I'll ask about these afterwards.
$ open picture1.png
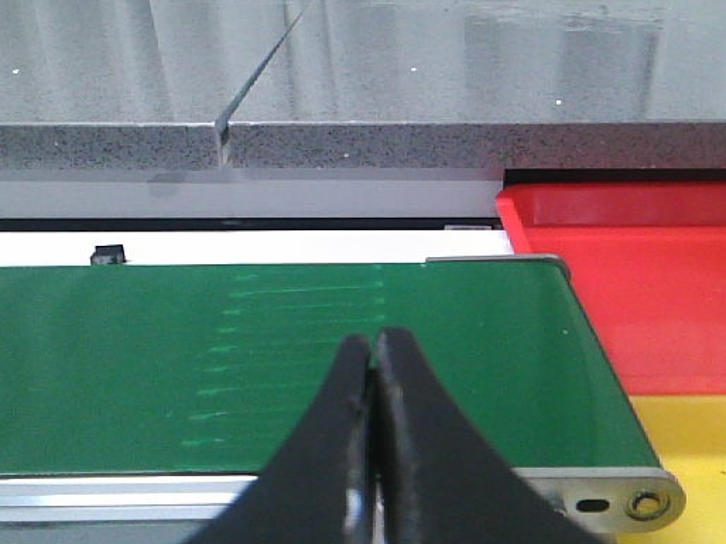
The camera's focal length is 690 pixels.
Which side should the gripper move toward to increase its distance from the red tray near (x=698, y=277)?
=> left
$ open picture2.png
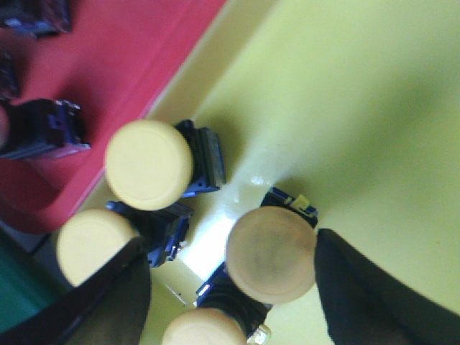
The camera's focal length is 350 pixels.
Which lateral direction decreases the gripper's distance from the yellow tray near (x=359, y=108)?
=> right
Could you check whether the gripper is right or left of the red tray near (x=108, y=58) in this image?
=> right
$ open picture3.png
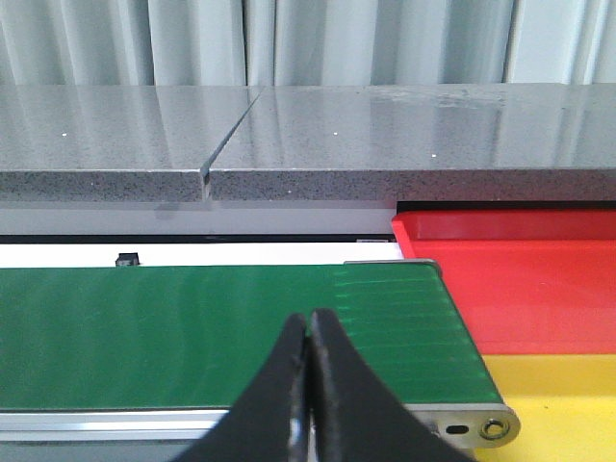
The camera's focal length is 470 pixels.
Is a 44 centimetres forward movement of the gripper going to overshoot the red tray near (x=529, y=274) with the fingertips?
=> Yes.
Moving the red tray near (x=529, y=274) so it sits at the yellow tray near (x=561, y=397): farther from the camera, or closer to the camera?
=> closer
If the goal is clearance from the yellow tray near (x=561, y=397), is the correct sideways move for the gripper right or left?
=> left
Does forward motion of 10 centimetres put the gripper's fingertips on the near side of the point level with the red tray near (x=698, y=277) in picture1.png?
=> Yes.
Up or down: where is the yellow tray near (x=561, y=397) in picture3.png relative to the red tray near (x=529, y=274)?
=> down
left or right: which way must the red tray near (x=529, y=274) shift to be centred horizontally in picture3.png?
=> left
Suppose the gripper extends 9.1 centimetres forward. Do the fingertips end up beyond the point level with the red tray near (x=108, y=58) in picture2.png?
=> No.
